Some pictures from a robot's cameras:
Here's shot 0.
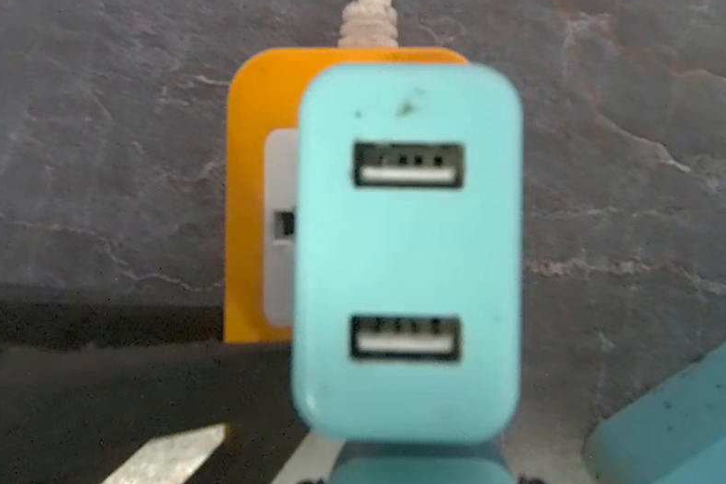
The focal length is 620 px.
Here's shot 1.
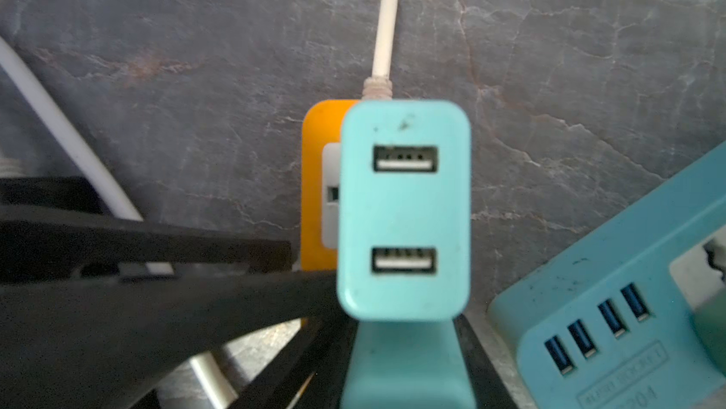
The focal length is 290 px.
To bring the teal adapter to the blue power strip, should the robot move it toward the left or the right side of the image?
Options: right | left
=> right
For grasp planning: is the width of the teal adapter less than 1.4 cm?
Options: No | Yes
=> No
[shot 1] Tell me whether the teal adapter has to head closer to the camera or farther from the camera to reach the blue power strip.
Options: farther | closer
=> farther
